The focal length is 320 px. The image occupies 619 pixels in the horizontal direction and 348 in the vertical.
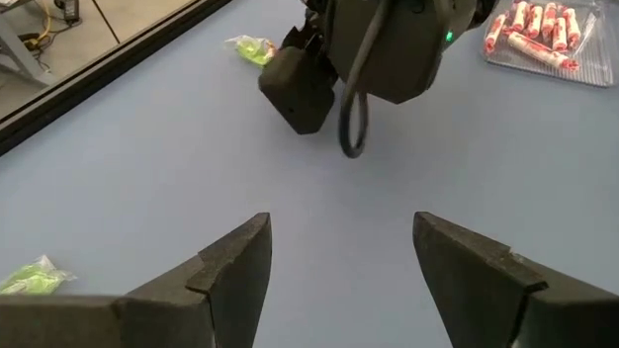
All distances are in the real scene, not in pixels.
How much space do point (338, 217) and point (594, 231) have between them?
0.576 feet

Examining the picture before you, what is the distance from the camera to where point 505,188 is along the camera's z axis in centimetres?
24.0

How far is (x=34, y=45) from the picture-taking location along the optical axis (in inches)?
79.24

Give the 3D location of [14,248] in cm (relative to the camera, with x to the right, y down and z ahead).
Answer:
(-20.1, 5.1, 21.7)

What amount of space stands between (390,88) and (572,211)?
0.553 feet

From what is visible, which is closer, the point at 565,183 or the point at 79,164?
the point at 565,183

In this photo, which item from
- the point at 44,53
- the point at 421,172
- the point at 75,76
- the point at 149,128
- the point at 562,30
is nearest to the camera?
the point at 421,172

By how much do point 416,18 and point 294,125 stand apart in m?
0.129

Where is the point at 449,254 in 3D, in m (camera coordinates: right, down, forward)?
(0.036, 0.021, 0.082)

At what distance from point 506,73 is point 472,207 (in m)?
0.188

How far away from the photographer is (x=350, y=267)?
0.669 ft

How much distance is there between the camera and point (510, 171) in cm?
25.1

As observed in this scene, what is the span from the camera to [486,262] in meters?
0.068

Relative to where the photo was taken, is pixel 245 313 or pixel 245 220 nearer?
pixel 245 313

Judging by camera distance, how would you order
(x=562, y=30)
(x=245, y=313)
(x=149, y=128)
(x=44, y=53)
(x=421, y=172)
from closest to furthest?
(x=245, y=313)
(x=421, y=172)
(x=149, y=128)
(x=562, y=30)
(x=44, y=53)

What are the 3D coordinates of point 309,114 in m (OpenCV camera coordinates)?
(0.000, -0.046, 0.249)

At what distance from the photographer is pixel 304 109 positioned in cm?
24.5

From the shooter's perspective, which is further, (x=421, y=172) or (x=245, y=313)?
(x=421, y=172)

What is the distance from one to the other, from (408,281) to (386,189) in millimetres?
71

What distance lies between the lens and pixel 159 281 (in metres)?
0.063

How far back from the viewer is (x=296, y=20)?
420 millimetres

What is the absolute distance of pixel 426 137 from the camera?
276mm
